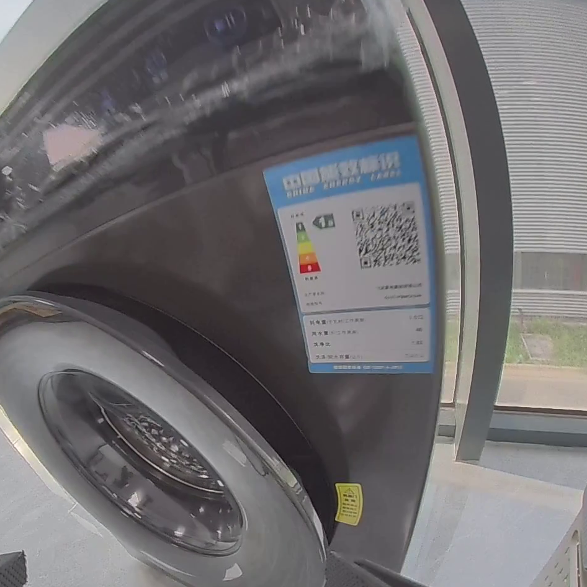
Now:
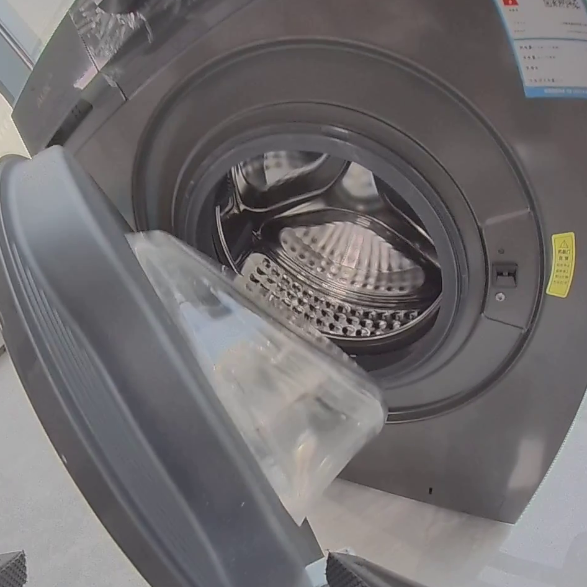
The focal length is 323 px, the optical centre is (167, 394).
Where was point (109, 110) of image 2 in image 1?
out of view
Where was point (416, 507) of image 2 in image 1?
out of view
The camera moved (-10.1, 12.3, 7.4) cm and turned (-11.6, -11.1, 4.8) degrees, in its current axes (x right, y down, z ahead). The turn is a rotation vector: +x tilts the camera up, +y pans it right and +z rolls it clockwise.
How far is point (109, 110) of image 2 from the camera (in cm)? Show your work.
Match in image 1: out of view, so can't triangulate
Estimated depth ≈ 26.4 cm
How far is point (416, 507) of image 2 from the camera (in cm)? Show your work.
Match in image 1: out of view, so can't triangulate
Estimated depth ≈ 48.2 cm
